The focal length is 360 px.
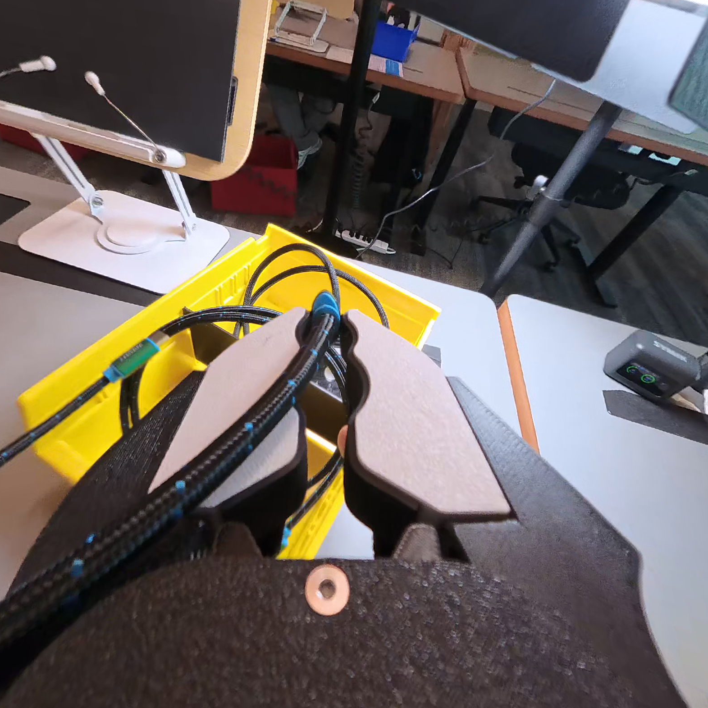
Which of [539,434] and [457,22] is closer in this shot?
[457,22]

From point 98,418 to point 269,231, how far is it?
0.25m

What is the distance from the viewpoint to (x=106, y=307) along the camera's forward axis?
39.7 centimetres

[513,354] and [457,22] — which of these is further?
[513,354]

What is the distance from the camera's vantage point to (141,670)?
0.139 ft

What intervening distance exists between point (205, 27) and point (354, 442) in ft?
1.28

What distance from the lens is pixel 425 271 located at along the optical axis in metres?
1.81

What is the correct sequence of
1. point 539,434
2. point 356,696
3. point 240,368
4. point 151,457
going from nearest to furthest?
point 356,696 → point 151,457 → point 240,368 → point 539,434

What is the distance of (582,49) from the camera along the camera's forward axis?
0.17 meters

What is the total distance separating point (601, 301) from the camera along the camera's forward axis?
1.96 meters

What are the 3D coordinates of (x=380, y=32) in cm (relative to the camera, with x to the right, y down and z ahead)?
(9.3, -121.3, 131.6)

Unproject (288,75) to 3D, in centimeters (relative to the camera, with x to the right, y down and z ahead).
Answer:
(-25.5, -105.5, 130.1)

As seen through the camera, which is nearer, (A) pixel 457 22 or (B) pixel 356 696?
(B) pixel 356 696

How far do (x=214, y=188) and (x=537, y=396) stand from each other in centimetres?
168.4

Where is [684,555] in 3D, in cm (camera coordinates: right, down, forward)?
(30.7, 18.8, 37.6)

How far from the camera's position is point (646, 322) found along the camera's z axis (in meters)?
1.98

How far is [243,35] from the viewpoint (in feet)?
0.96

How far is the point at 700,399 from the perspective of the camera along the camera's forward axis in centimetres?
51.4

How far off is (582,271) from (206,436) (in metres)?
2.52

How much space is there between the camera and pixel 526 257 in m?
2.11

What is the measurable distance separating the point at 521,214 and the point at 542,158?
11.19 inches

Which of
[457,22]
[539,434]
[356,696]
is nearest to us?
[356,696]

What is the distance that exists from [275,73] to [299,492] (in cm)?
167.0
